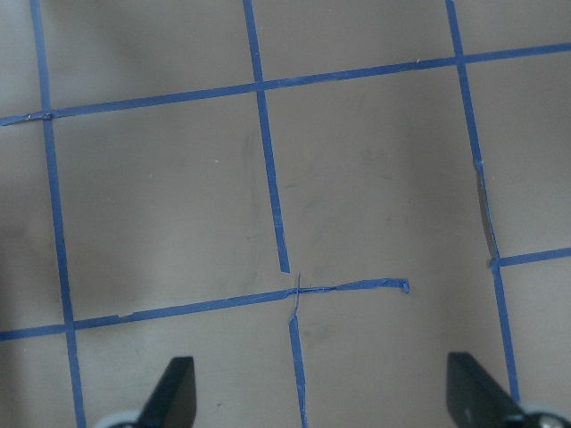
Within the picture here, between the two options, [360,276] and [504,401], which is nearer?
[504,401]

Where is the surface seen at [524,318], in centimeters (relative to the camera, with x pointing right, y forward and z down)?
(26.9, 46.7, 11.7)

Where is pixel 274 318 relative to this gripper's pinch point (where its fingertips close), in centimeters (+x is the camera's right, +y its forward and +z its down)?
(-2.6, 29.9, 5.7)

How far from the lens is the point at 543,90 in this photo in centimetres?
47.8

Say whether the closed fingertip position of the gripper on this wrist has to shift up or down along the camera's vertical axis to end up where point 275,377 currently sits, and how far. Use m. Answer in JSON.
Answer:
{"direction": "down", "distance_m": 0.121}

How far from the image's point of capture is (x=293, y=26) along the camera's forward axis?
47.3cm

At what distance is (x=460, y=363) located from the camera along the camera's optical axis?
0.135 metres

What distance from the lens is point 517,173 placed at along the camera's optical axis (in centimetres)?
47.3

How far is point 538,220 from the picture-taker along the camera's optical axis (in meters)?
0.472

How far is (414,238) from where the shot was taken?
467 millimetres

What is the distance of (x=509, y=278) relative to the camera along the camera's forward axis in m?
0.468

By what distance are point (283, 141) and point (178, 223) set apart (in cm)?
14.8

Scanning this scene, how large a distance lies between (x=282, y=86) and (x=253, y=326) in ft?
0.890

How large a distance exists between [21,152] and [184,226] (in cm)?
19.8

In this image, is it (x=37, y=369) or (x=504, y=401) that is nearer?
(x=504, y=401)

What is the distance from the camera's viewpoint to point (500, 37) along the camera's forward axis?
0.479 m

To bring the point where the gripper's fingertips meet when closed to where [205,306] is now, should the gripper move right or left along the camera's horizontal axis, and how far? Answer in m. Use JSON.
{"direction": "left", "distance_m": 0.102}

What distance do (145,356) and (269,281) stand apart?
158 mm

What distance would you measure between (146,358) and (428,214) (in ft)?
1.154

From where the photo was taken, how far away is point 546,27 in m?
0.481

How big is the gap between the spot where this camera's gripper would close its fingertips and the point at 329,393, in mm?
330

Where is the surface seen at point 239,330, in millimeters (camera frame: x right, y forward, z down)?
(-52, 458, 127)

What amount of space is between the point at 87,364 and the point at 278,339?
210mm

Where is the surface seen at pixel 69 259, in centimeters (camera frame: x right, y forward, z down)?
(-23.9, 45.5, 4.8)

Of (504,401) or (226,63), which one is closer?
(504,401)
